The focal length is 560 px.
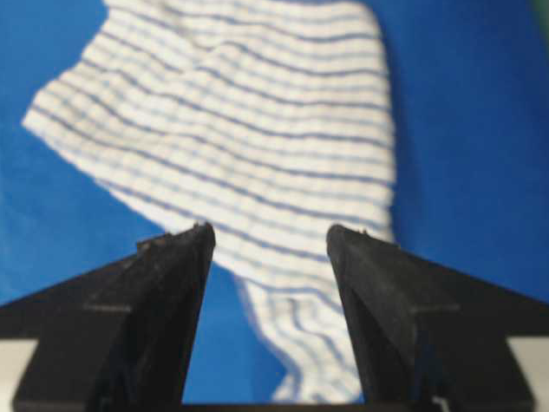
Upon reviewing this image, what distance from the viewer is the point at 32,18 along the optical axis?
1.270 feet

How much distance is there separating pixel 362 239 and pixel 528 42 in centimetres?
36.1

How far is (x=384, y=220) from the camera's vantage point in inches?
14.18

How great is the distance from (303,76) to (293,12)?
0.052 metres

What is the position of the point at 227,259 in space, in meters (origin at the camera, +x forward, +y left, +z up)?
(0.350, 0.029, -0.033)

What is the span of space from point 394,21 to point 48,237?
285 millimetres

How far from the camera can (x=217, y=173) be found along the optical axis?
36.7 cm

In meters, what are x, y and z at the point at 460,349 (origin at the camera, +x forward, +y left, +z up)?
(0.077, -0.026, -0.020)

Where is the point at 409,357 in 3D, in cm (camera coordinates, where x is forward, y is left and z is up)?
(9.0, -2.2, -2.4)

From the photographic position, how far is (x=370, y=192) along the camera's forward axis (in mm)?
365

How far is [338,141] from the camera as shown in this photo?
0.377 meters

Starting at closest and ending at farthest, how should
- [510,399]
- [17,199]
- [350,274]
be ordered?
1. [510,399]
2. [350,274]
3. [17,199]

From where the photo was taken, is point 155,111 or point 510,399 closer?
point 510,399

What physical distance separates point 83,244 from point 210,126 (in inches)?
4.38

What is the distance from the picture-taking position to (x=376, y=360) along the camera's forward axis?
0.120 m

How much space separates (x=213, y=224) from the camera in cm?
35.7

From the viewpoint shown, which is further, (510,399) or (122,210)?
(122,210)

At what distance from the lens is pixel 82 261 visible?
34.7cm

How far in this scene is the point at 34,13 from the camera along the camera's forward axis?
0.388 meters

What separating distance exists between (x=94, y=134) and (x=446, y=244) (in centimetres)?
24.2

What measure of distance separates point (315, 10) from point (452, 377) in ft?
1.222

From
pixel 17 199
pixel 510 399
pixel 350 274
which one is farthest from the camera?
pixel 17 199

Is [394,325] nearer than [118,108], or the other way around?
[394,325]
